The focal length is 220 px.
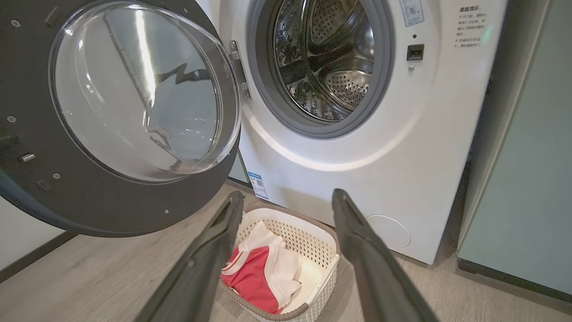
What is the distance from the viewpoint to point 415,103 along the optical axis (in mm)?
353

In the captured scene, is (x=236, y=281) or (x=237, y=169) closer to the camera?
(x=236, y=281)

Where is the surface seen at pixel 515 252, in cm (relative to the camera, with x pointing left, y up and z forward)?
(-41.4, -16.1, 37.3)

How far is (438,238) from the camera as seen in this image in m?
0.45

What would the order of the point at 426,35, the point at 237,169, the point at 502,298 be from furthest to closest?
the point at 237,169
the point at 502,298
the point at 426,35

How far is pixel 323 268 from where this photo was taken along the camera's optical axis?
1.792ft

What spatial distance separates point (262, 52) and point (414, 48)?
0.34 m

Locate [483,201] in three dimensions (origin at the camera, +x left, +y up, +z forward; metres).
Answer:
(-0.338, -0.064, 0.361)

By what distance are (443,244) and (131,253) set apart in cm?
97.5

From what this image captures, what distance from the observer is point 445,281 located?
0.49m

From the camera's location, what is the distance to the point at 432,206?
0.42 metres

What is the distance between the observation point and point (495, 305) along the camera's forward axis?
0.43 meters

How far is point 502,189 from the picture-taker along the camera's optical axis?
0.33m

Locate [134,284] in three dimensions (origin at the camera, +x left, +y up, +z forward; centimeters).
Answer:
(44.9, -35.8, 62.8)

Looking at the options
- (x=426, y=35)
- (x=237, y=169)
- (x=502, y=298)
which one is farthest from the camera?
(x=237, y=169)

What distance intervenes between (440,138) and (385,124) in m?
0.09

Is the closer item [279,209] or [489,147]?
[489,147]

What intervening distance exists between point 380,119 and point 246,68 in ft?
1.13

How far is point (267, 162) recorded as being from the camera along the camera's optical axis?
675 mm

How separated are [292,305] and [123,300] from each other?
18.93 inches

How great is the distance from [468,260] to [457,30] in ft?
1.44

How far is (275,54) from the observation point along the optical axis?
0.55m
